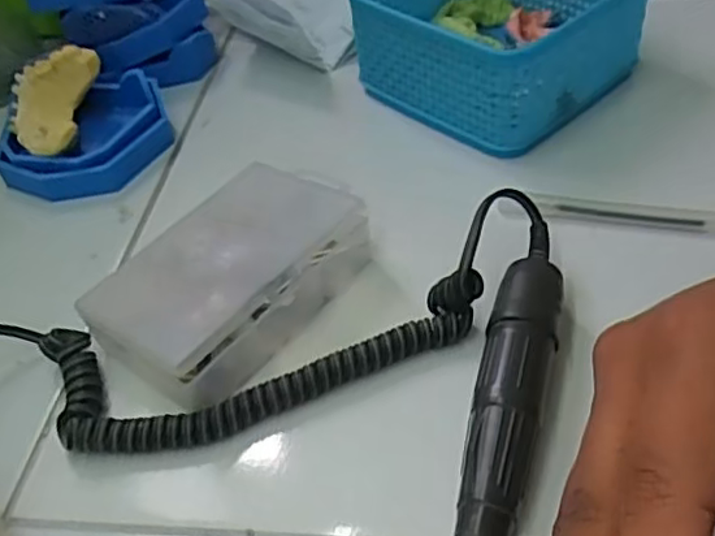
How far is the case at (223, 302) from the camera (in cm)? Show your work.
Edges: (128, 367), (349, 192)
Actual size: about 12.7 cm
Size in pixels = sqrt((349 - 128)^2 + (367 - 192)^2) = 282 px
Focal length: about 750 px
Distance from the camera = focal length * actual size / size in pixels = 750 * 12.7 / 282 = 33.8 cm
